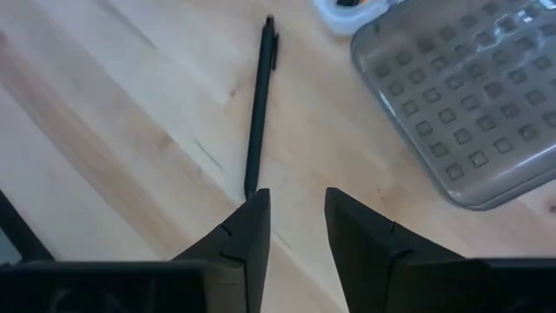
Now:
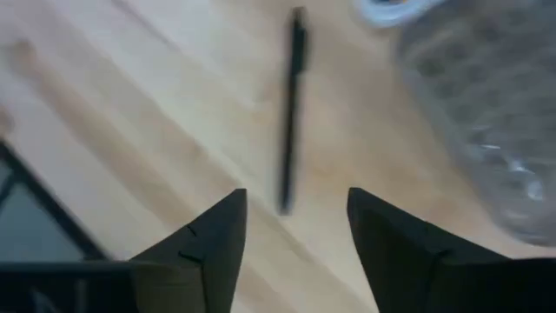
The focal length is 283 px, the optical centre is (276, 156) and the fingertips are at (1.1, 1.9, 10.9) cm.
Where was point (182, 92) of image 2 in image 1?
[156, 86]
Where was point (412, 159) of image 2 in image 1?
[366, 150]
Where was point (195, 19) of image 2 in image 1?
[175, 21]
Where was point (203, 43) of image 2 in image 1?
[181, 42]
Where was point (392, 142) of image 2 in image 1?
[349, 134]
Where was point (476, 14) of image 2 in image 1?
[413, 27]
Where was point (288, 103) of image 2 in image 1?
[255, 99]
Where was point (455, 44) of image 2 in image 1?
[399, 52]
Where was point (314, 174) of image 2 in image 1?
[279, 164]
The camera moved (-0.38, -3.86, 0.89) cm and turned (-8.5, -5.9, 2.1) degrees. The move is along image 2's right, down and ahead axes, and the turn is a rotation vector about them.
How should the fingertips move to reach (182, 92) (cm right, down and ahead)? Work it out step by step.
Match in image 1: (156, 86)
Lens distortion: small
Corrected for the turn = (156, 86) rotated by (8.5, 5.9, -2.1) degrees = (181, 47)
Shift in y = 47 − 92 = -45 px
Pixels from centre = 47 − 156 = -109 px
Depth = (focal length × move down − pixels from centre × move ahead) / shift = (283 × (-3.86) − (-109) × 0.89) / (-45) = (-1092.38 − (-97.01)) / (-45) = -995.37 / (-45) = 22.1 cm
Right of the camera = (x − centre x) × depth / focal length = (182 − 276) × 22.1 / 283 = -7.3 cm
Down from the camera = (y − centre y) × depth / focal length = (92 − 156) × 22.1 / 283 = -5.0 cm
From the fingertips = (right, down, depth) − fingertips = (-7.3, -5.0, 22.1) − (1.1, 1.9, 10.9) = (-8.4, -6.9, 11.2) cm
Between the fingers? no
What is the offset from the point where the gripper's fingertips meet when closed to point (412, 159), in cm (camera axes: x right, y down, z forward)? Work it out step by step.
Match in image 1: (366, 150)
Lens distortion: small
Corrected for the turn = (366, 150) rotated by (8.5, 5.9, -2.1) degrees = (400, 102)
Shift in y = 102 − 159 = -57 px
Pixels from centre = 102 − 156 = -54 px
Depth = (focal length × move down − pixels from centre × move ahead) / shift = (283 × (-3.86) − (-54) × 0.89) / (-57) = (-1092.38 − (-48.06)) / (-57) = -1044.32 / (-57) = 18.3 cm
Right of the camera = (x − centre x) × depth / focal length = (412 − 276) × 18.3 / 283 = 8.8 cm
Down from the camera = (y − centre y) × depth / focal length = (159 − 156) × 18.3 / 283 = 0.2 cm
From the fingertips = (right, down, depth) − fingertips = (8.8, 0.2, 18.3) − (1.1, 1.9, 10.9) = (7.7, -1.7, 7.4) cm
Between the fingers? no
